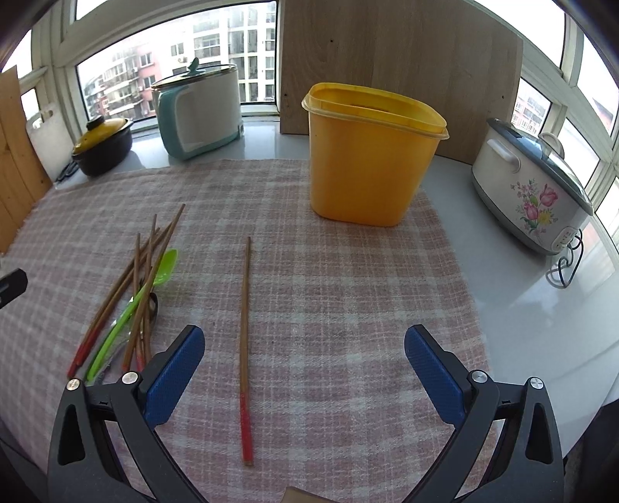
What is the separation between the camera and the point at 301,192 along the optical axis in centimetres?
31.4

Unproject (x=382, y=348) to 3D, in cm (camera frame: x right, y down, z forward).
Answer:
(6.8, 7.9, 19.0)

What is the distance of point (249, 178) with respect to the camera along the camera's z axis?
0.33 m

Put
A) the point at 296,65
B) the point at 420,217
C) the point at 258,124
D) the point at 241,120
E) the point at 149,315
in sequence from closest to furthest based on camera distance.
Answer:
1. the point at 149,315
2. the point at 420,217
3. the point at 296,65
4. the point at 241,120
5. the point at 258,124

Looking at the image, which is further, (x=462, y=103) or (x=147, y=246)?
(x=462, y=103)

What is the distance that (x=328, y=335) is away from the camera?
198 mm

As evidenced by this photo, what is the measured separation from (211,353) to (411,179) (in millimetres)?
250

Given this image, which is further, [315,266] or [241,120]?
[241,120]

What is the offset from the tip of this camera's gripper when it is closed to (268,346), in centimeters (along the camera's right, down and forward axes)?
(-3.2, 3.8, 6.0)

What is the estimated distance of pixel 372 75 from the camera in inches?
13.50

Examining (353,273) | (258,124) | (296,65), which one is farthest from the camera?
(258,124)

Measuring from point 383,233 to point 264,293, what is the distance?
0.16m

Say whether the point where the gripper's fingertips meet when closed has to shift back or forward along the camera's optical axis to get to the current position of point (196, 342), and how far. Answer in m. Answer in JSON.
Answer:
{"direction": "back", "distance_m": 0.029}

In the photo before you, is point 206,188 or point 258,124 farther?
point 258,124

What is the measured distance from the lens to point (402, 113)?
0.796ft

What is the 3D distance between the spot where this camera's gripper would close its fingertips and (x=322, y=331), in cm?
7.8

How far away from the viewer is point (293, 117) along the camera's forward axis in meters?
0.41

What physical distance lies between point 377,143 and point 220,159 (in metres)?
0.29

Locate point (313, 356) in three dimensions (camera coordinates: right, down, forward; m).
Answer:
(0.007, 0.082, 0.186)

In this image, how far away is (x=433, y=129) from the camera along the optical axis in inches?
6.51

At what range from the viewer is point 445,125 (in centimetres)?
17.2

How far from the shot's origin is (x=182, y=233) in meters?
0.26

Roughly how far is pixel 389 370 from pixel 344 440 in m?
0.07

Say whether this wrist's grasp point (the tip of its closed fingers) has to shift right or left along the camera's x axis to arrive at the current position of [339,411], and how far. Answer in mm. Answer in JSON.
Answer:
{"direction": "right", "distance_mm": 26}

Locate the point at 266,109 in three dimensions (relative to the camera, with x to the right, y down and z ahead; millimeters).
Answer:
(-94, -362, 496)

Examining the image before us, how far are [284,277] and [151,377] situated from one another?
173mm

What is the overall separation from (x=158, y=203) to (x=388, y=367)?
35.1 centimetres
